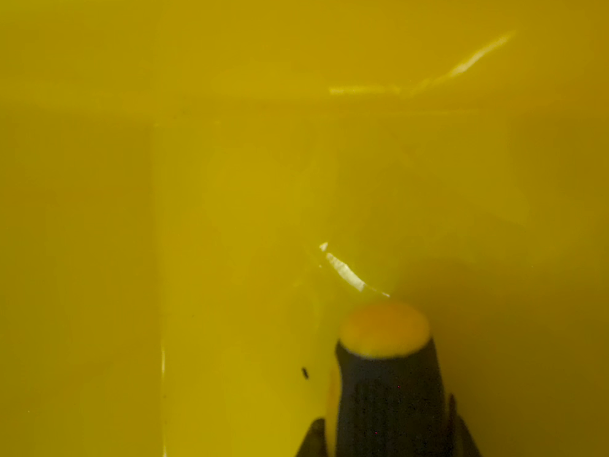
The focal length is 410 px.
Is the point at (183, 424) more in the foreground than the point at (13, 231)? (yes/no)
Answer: no
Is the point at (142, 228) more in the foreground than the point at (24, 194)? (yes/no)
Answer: no
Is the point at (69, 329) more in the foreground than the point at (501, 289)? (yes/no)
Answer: no
